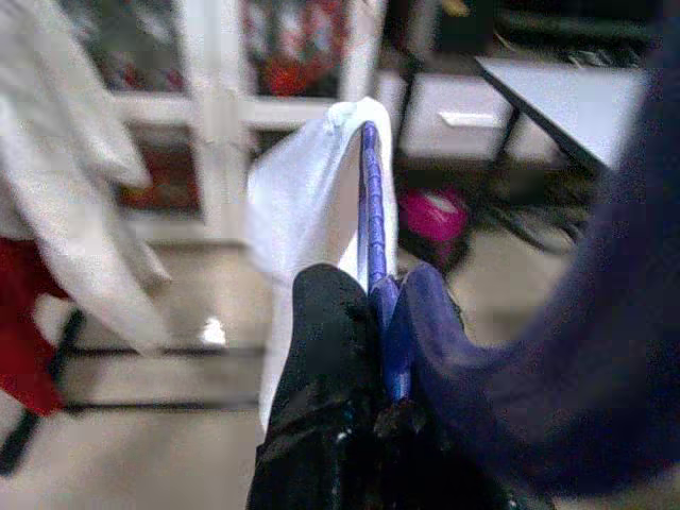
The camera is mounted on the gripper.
Now determine: pixel 434,278 or pixel 107,18, which is farther from the camera? Pixel 107,18
Now determine: pixel 347,288 or pixel 80,451, which is farther from the camera? Pixel 80,451
Now determine: pixel 648,473 or pixel 223,124, which is farther from the camera? Pixel 223,124
Compute the norm of the vector from pixel 223,124 to pixel 347,288. 107.5 cm
